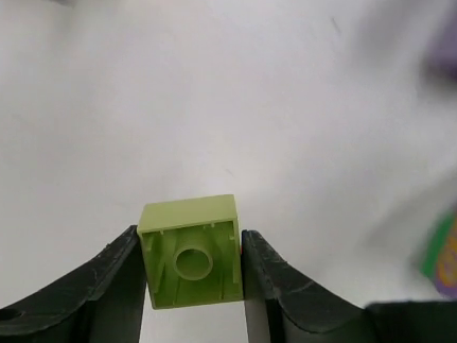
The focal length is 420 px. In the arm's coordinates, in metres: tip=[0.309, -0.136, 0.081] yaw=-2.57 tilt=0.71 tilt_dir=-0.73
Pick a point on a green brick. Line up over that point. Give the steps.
Green brick: pixel (189, 236)
Where the gripper would land: (193, 237)
Error right in the image: about 0.000 m
Error up in the image: about 0.001 m
Image right, in the arm's axes = (cos(yaw), sin(yaw)) = (cos(-2.57), sin(-2.57)) = (-0.841, -0.541)
Image up, in the arm's axes = (-sin(yaw), cos(yaw)) = (0.541, -0.841)
Move = error right * image right + error up * image up = 0.000 * (-0.841, -0.541) + 0.001 * (0.541, -0.841) = (0.001, -0.001) m
New position = tip + move = (0.309, -0.136) + (0.001, -0.001) = (0.310, -0.137) m
Distance to move = sqrt(0.001^2 + (-0.001)^2) = 0.001 m
Lined up to begin with (within 0.02 m)? 0.001 < 0.02, so yes
